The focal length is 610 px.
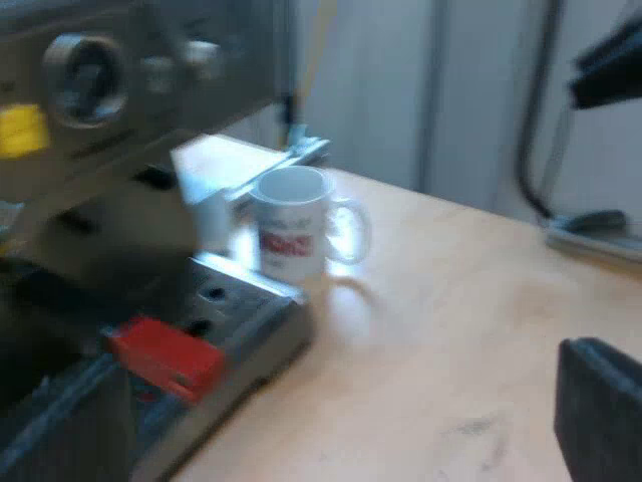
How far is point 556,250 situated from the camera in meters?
0.655

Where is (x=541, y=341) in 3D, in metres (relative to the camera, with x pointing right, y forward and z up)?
(0.187, 0.539, -0.076)

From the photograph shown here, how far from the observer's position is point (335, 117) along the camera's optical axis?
1717mm

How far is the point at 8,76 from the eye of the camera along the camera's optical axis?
25.7 cm

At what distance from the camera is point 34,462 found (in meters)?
0.086

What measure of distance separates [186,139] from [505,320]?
1.126 ft

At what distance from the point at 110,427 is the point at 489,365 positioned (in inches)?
17.61

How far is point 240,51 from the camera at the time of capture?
382mm

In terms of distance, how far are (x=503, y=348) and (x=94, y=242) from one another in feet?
1.138

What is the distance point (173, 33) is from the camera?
32.9 cm

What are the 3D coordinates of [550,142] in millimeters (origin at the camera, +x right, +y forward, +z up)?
(509, 1411, 263)

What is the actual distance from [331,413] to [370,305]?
0.137 meters

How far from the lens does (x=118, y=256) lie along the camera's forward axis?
480mm

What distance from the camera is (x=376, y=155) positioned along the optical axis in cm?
170.9

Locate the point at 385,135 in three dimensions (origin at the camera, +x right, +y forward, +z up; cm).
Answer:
(15.4, 165.8, 33.0)

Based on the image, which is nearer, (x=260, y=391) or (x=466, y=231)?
(x=260, y=391)

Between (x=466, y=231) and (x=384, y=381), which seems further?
(x=466, y=231)

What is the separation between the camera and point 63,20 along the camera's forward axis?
10.72 inches

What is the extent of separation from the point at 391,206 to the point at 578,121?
0.807 metres

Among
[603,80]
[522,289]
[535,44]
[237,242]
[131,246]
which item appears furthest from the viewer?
[535,44]

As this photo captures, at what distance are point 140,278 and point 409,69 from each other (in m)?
1.176

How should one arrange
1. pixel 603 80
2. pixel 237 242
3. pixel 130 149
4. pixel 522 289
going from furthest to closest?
pixel 237 242 > pixel 522 289 > pixel 603 80 > pixel 130 149

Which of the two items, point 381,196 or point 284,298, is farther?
point 381,196
